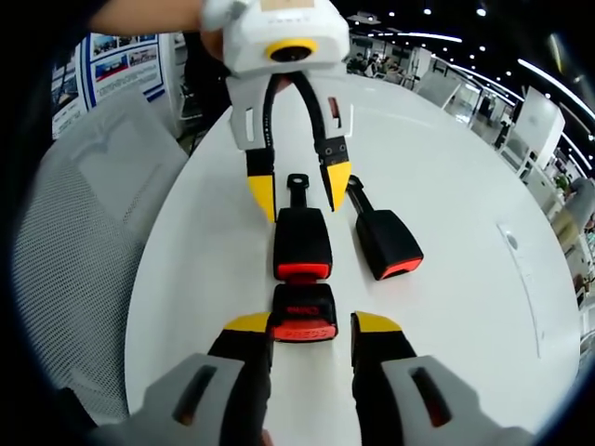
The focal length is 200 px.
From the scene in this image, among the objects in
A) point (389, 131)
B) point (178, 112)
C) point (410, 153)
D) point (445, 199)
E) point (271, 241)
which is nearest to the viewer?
point (271, 241)

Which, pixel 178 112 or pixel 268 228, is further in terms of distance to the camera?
pixel 178 112

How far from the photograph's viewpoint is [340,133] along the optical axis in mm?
145

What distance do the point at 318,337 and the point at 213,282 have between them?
10.9cm

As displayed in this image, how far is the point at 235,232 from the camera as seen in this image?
0.674ft

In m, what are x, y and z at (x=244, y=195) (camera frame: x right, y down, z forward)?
(-0.077, -0.041, 0.241)

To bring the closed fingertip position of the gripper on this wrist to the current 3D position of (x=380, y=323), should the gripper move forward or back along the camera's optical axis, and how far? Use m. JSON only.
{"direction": "back", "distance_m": 0.037}

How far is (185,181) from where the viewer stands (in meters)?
0.26

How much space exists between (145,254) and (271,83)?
0.23m

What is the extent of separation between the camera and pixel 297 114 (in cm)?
42.9

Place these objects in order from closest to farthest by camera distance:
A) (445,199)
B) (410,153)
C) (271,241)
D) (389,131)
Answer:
1. (271,241)
2. (445,199)
3. (410,153)
4. (389,131)

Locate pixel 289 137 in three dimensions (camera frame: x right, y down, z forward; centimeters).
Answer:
(-2.8, -17.2, 34.6)

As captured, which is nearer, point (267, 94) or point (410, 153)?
point (267, 94)

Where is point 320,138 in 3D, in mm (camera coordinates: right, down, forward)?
(13, -71, 147)

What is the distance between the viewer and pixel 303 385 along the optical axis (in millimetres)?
119

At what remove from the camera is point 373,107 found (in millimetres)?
542

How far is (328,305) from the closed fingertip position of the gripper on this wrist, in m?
0.02

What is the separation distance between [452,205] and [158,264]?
1.393 feet

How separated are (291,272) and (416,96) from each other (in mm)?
1502

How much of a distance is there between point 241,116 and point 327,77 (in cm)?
7.5

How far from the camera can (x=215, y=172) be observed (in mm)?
271

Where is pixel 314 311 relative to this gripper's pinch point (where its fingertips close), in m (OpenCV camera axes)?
(0.003, -0.001, 0.007)

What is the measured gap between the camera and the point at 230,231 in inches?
8.10

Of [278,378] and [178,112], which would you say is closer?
[278,378]

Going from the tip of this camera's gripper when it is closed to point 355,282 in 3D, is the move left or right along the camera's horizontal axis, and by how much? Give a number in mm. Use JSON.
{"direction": "right", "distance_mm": 45}

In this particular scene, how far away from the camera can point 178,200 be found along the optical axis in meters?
0.23

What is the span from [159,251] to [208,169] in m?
0.15
